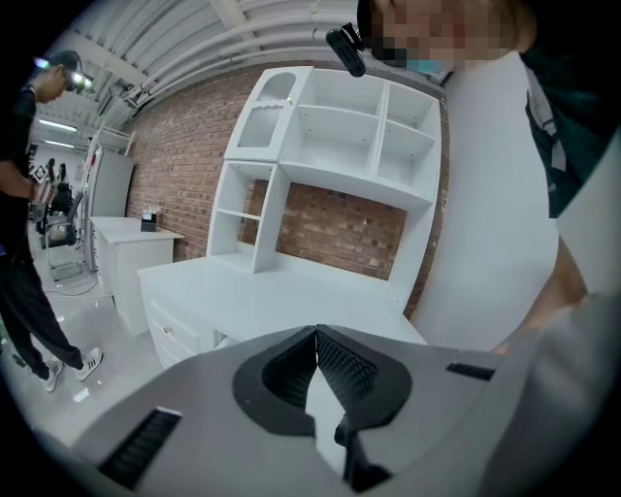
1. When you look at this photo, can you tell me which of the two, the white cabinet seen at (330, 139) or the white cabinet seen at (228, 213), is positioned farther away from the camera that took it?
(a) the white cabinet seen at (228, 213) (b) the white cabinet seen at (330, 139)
(b) the white cabinet seen at (330, 139)
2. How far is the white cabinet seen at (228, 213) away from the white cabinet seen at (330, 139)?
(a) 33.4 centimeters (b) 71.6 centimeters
(b) 71.6 centimeters
